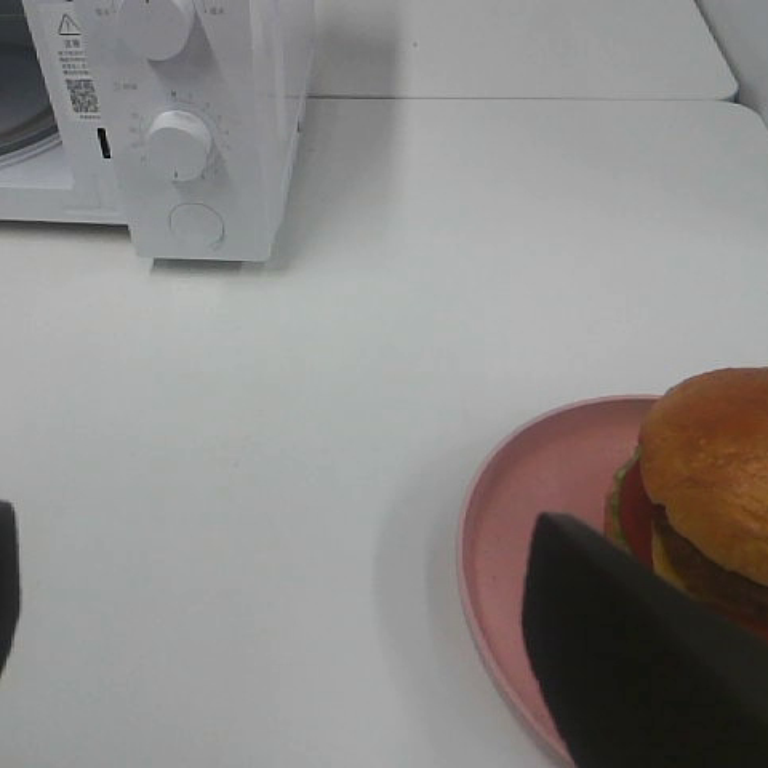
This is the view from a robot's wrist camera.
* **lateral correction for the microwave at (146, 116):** left
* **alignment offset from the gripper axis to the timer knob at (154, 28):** 61 mm to the left / 87 mm up
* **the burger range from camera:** 252 mm
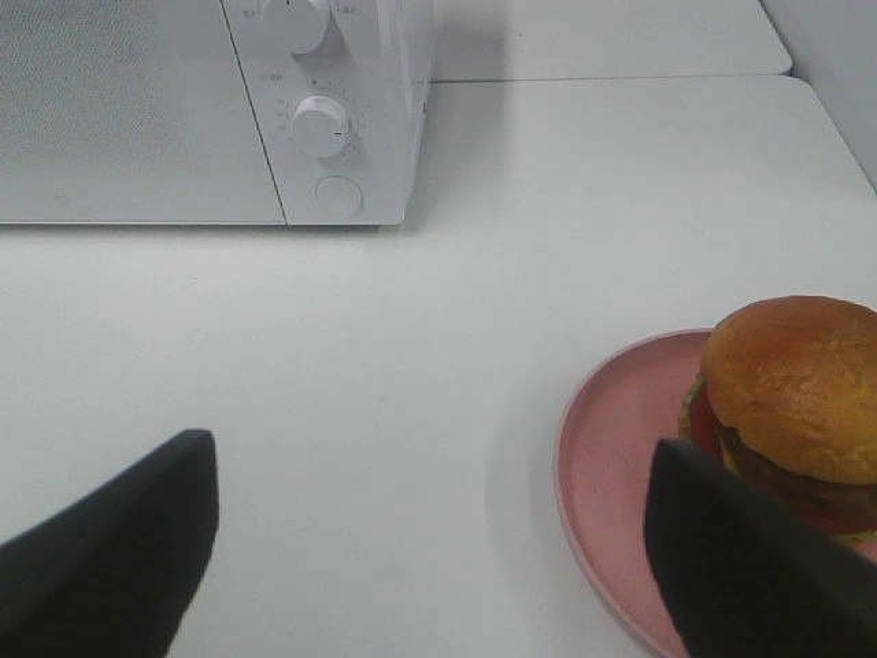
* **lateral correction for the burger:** right
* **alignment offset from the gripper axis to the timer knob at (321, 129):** 73 mm to the left / 25 mm up
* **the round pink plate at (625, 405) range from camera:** 390 mm
